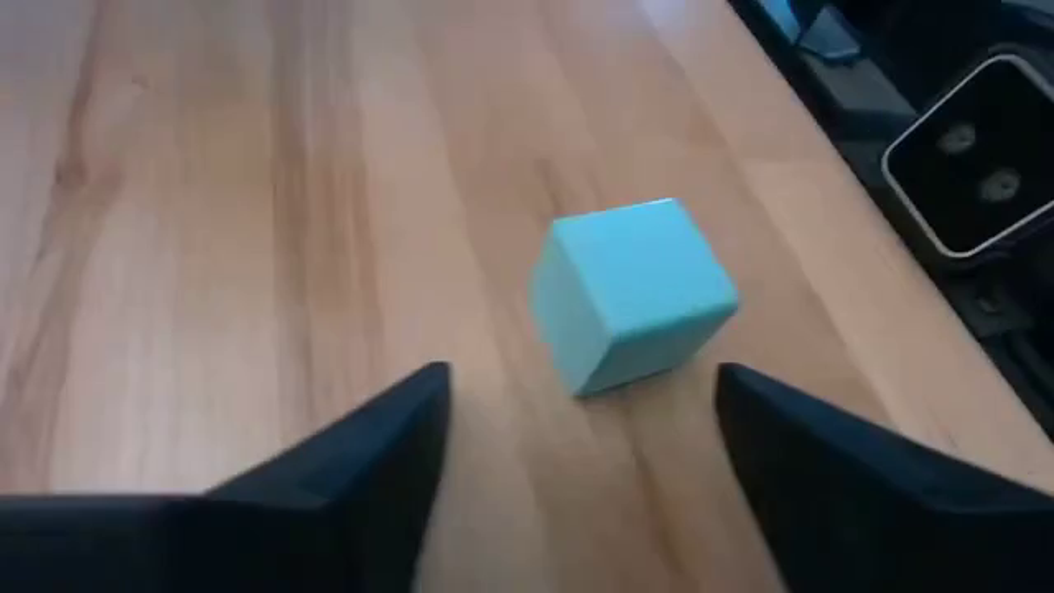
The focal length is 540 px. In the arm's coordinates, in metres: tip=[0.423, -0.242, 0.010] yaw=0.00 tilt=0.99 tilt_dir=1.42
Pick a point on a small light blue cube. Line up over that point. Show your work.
Small light blue cube: pixel (634, 294)
Where the gripper would land: (580, 394)
Offset right in the picture: about 0.004 m
Offset up in the picture: about 0.011 m
Picture right, in the arm's axes = (cos(yaw), sin(yaw)) = (cos(0.00), sin(0.00)) = (1.000, 0.000)
Picture up, in the arm's axes = (-sin(yaw), cos(yaw)) = (0.000, 1.000)
Move = offset right * picture right + offset up * picture up = 0.004 * (1.000, 0.000) + 0.011 * (0.000, 1.000) = (0.004, 0.011) m
Goal = tip + move = (0.423, -0.242) + (0.004, 0.011) = (0.427, -0.231) m
Length of the move = sqrt(0.004^2 + 0.011^2) = 0.012 m
Already lined up (within 0.02 m)? 0.012 < 0.02, so yes
